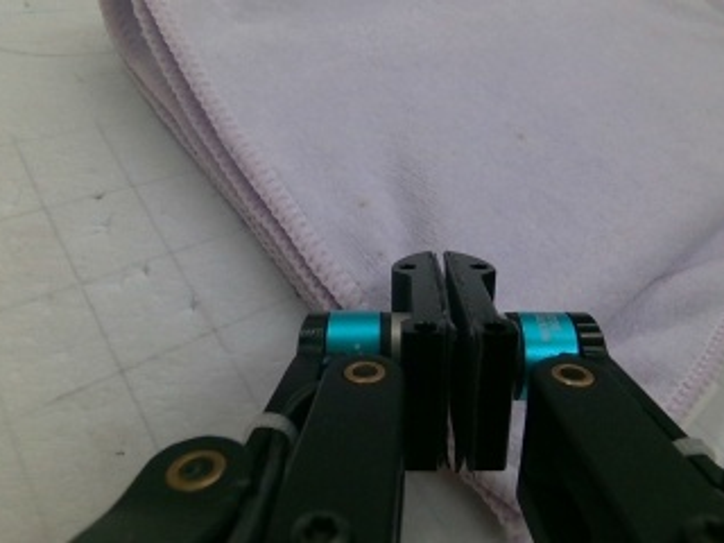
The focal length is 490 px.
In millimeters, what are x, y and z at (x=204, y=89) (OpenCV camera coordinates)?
(-36, -42, 115)

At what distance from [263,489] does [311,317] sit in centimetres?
3.1

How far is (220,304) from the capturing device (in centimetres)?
11.7

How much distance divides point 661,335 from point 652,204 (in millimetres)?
56

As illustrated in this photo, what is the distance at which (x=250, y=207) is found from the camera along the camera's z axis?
0.11 m

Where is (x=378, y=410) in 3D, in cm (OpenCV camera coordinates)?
(0.2, 1.8, 6.2)

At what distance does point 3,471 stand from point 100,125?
92 mm

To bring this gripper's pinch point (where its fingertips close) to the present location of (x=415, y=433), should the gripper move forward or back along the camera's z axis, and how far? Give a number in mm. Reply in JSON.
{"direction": "back", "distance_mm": 35}

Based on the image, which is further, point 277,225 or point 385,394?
point 277,225

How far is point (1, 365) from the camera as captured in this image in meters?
0.10

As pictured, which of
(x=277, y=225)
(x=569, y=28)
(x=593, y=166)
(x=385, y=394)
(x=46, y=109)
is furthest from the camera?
(x=569, y=28)

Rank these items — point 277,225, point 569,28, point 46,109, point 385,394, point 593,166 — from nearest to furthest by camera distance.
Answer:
point 385,394
point 277,225
point 46,109
point 593,166
point 569,28

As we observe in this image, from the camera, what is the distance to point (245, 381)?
4.26 inches

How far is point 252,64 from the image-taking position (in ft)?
0.49

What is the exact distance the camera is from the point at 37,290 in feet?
0.36

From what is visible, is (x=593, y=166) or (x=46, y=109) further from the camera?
(x=593, y=166)

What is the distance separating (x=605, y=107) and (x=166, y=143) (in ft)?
0.53

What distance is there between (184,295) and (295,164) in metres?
0.04

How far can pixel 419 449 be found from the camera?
0.08 m

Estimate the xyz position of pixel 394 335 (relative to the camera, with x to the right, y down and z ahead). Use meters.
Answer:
(0.005, 0.010, 0.078)

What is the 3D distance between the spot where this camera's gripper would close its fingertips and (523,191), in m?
0.06

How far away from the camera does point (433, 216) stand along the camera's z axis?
13.3cm

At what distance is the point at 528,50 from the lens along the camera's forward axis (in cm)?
19.9

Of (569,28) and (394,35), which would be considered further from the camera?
(569,28)

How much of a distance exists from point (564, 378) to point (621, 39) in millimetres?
222

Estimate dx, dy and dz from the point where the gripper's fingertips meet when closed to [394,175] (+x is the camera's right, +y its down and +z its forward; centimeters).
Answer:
(-0.7, -3.5, 2.7)

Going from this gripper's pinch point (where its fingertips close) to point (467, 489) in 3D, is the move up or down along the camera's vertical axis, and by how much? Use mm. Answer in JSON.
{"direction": "down", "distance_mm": 36}
